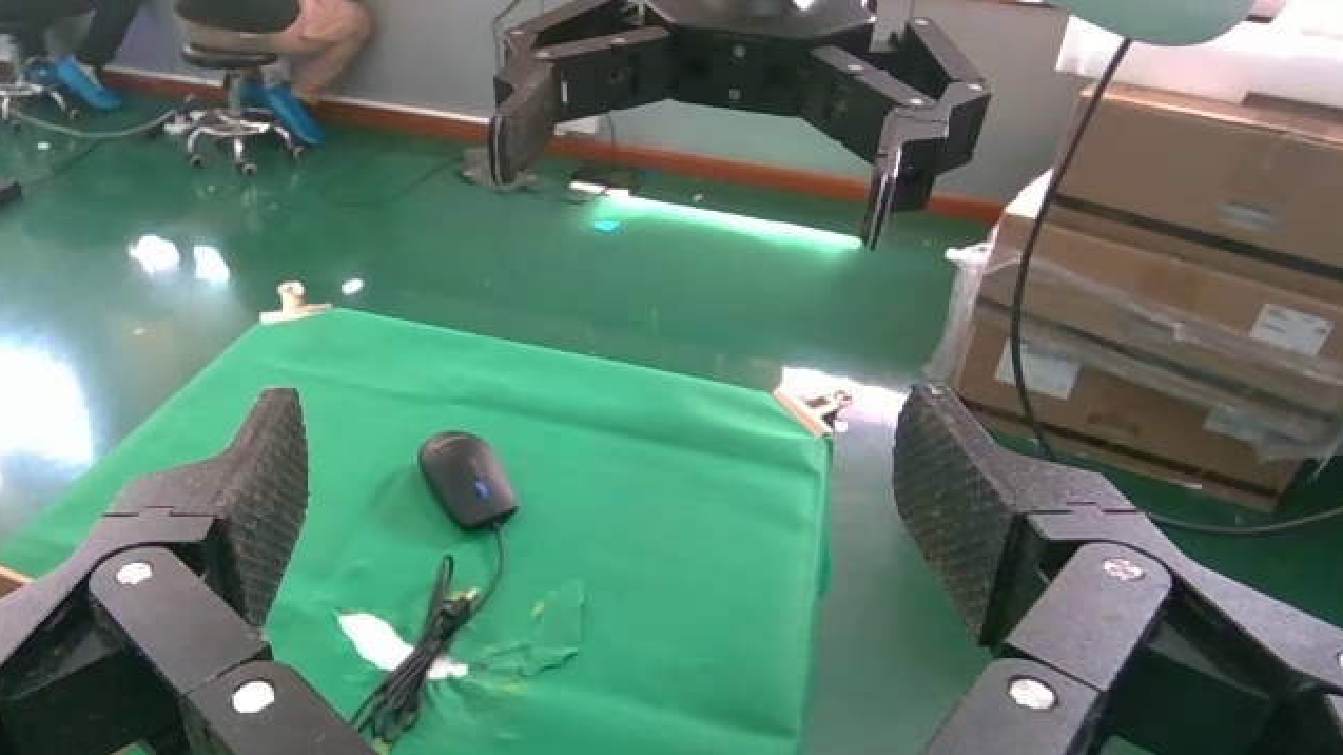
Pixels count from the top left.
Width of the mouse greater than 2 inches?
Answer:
yes
